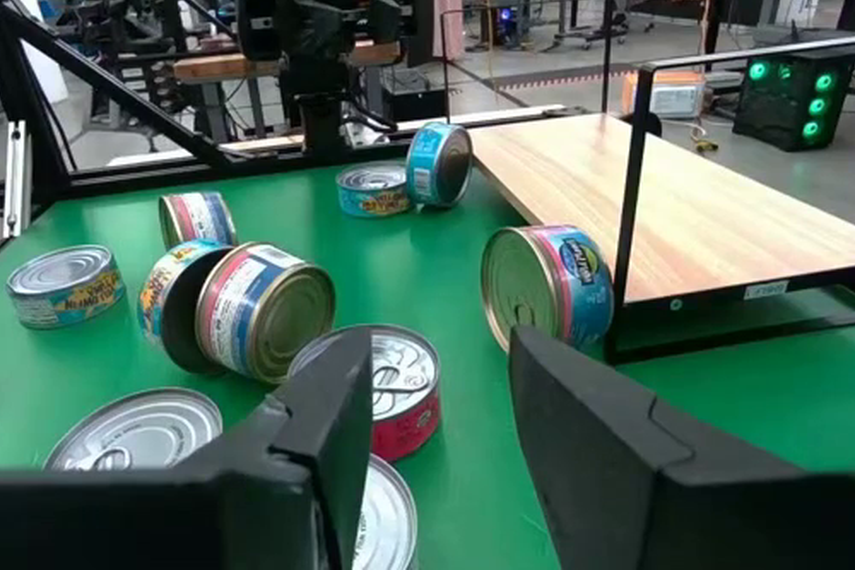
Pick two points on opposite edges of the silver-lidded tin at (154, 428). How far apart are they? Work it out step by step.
Real span ≈ 8.0 cm
Endpoints: (69, 432), (221, 426)
Span in the image = √((221 − 69)² + (432 − 426)²) = 152 px
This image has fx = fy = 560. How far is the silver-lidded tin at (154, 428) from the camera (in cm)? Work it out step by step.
Depth = focal length × real span / span in the image = 560 × 8.0 / 152 = 29.5 cm
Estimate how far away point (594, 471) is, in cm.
7.0
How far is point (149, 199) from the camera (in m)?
0.71
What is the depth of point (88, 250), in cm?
48.5
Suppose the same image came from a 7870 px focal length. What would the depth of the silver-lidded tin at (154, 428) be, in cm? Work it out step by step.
Depth = focal length × real span / span in the image = 7870 × 8.0 / 152 = 414.2 cm
